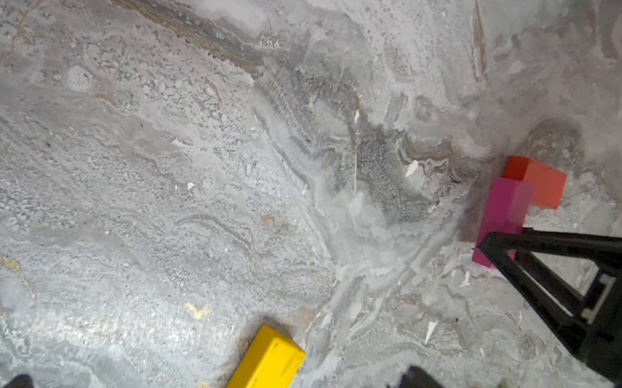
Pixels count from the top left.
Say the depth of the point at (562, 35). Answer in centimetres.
34.3 centimetres.
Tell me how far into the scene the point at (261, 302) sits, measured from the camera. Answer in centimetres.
22.5 centimetres.
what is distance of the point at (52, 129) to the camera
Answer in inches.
5.4 inches.
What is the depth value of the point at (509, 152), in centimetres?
33.8 centimetres.
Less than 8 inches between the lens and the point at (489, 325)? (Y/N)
N.
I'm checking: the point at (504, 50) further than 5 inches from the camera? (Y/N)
Y.
